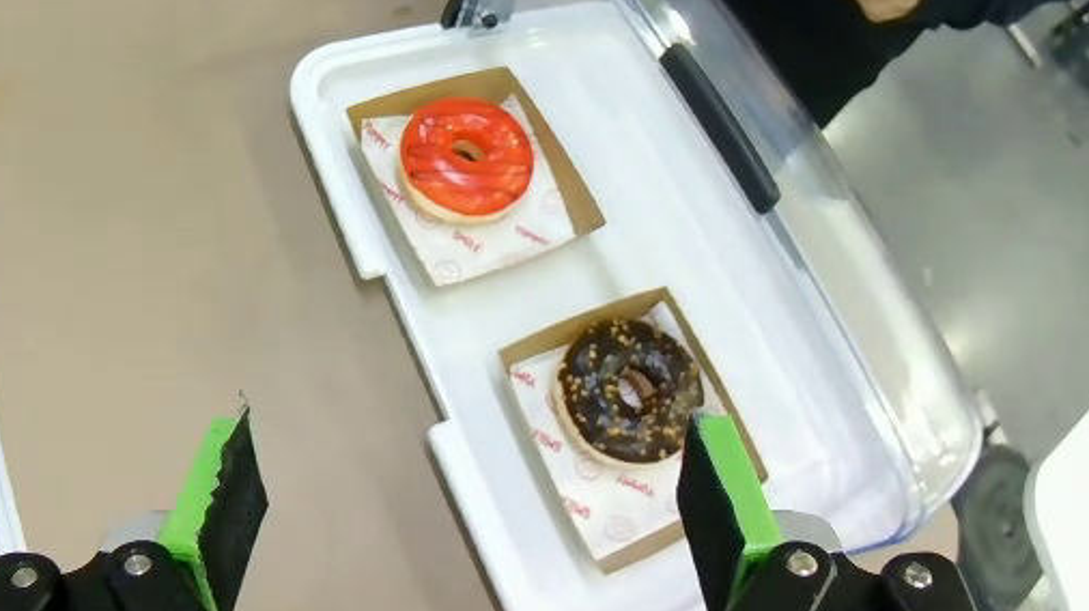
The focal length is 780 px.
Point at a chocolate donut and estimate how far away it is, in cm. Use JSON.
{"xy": [627, 392], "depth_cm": 44.8}
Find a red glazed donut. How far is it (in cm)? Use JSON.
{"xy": [463, 147], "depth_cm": 51.2}
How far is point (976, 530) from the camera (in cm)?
103.3
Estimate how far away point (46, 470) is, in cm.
38.8
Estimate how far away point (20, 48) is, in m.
0.522
